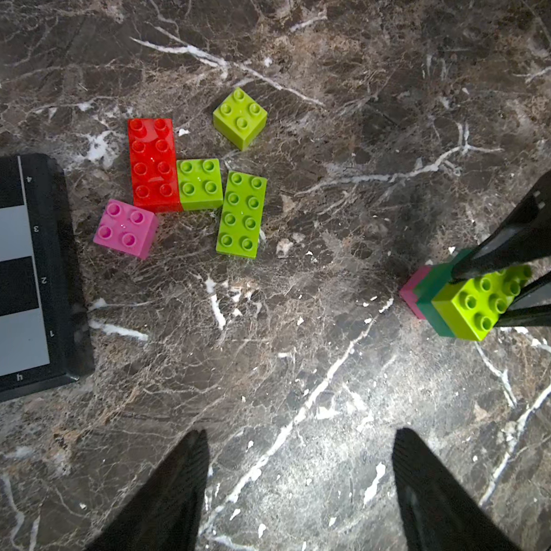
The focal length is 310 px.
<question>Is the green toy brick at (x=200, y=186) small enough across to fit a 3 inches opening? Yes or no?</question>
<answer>Yes</answer>
